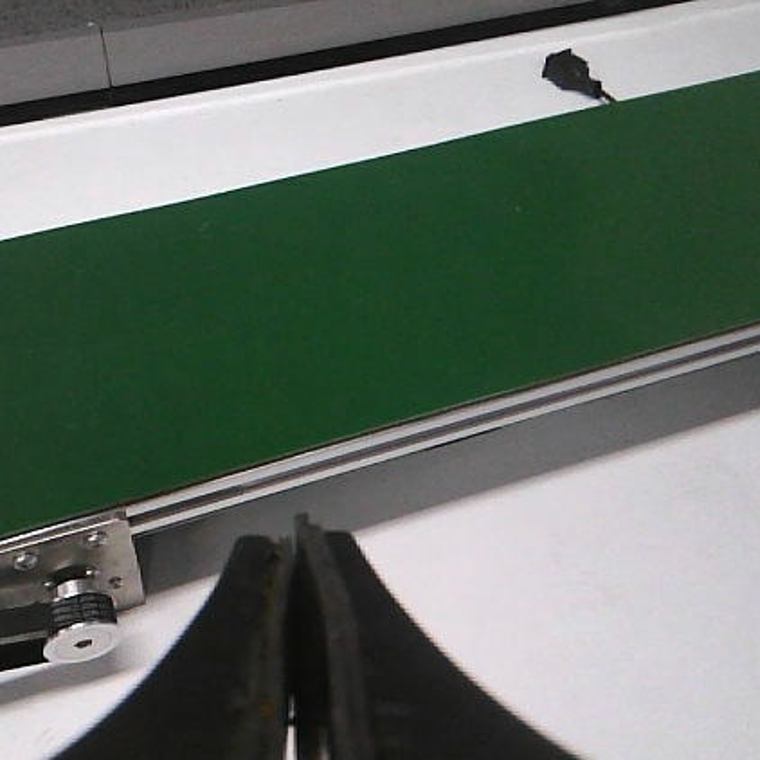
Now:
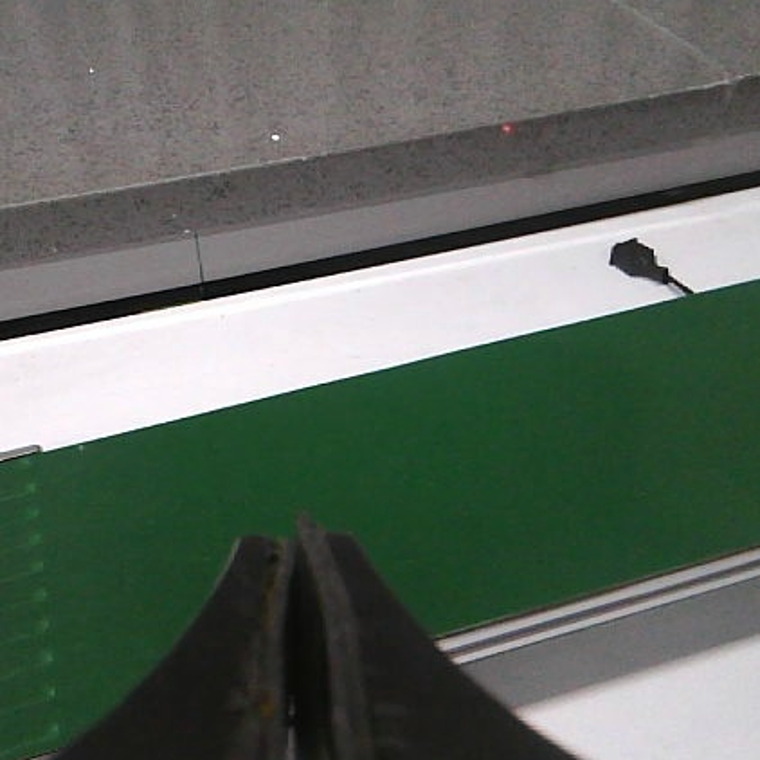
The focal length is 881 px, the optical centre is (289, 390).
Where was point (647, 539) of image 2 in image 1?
[559, 342]
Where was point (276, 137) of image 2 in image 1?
out of view
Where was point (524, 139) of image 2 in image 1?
out of view
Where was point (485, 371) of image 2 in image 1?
[407, 178]
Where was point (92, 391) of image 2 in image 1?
out of view
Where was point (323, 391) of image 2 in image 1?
[244, 195]
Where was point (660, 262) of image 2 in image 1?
[592, 75]
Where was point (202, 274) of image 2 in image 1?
[110, 78]
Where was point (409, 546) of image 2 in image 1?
[323, 351]
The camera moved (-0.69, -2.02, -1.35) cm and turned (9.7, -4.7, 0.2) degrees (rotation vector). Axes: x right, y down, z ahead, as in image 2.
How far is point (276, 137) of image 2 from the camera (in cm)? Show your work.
Match in image 1: out of view, so can't triangulate
Depth by eye ≈ 57.5 cm
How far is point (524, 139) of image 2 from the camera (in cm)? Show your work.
Match in image 1: out of view, so can't triangulate
Depth by eye ≈ 58.1 cm
